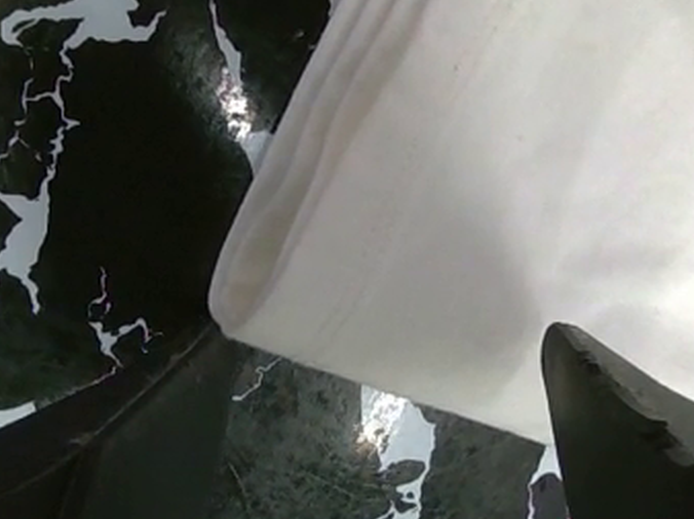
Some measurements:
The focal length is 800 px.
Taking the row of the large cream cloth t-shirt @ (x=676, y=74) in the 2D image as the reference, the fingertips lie below it.
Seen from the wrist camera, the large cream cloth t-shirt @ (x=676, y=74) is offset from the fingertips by 59 millimeters right.
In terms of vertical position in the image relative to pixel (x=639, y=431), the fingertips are further up.
